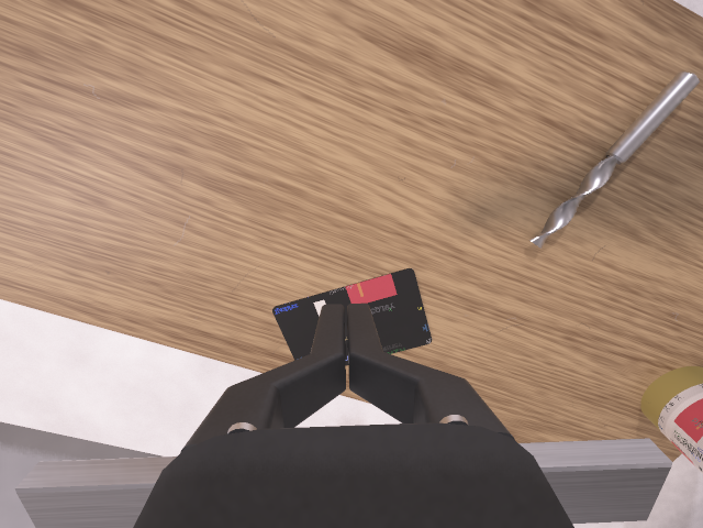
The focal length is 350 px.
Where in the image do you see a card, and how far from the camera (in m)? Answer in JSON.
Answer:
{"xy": [386, 304], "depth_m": 0.208}

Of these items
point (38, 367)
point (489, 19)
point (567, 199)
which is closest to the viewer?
point (489, 19)

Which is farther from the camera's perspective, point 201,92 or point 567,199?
point 567,199

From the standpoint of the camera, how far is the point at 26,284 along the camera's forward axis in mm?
198

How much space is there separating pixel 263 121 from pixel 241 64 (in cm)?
2.5

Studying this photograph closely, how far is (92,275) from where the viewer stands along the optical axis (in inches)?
7.74

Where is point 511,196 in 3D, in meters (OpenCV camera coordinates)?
(0.083, -0.035, 0.185)

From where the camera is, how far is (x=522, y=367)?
230 mm

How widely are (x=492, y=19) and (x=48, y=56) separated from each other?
7.65 inches

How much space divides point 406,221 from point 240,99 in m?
0.100

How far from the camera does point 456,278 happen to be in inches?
7.99

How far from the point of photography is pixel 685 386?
22.2cm

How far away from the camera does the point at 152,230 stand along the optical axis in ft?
0.614

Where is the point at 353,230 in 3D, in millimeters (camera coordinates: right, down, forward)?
(1, -18, 190)

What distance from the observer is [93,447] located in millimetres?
462

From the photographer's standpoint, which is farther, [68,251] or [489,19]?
[68,251]

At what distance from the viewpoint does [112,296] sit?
0.202 meters

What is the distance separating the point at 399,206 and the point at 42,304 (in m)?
0.210
